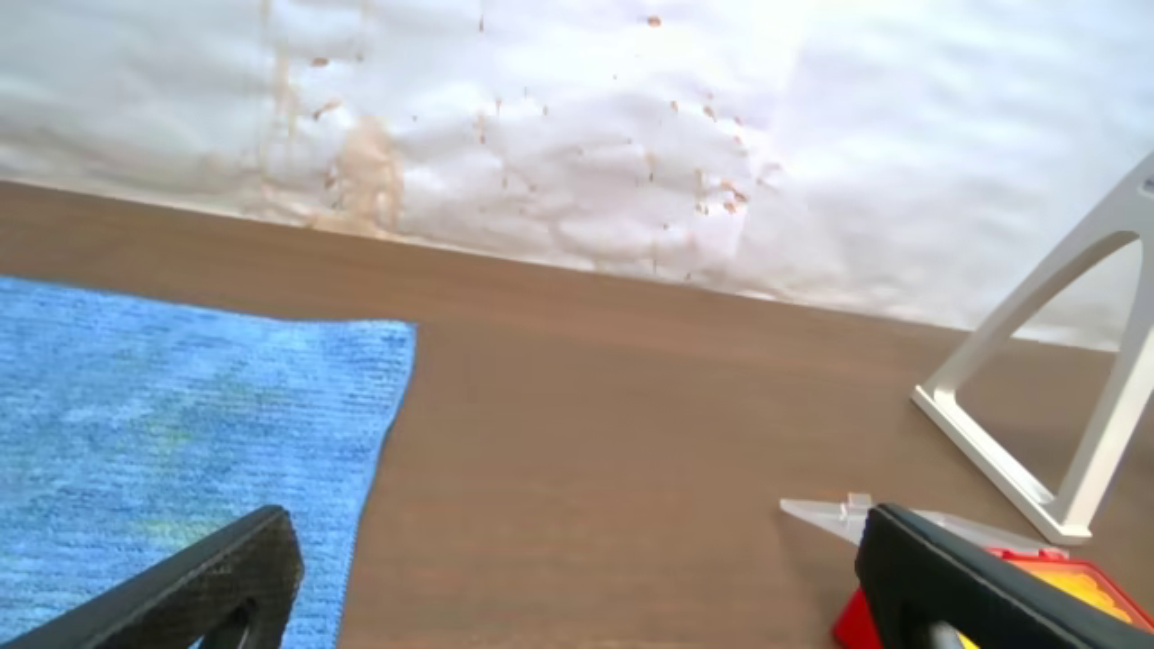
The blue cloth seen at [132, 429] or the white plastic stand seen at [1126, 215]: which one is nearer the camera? The blue cloth
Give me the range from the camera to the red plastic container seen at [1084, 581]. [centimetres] 28.0 cm
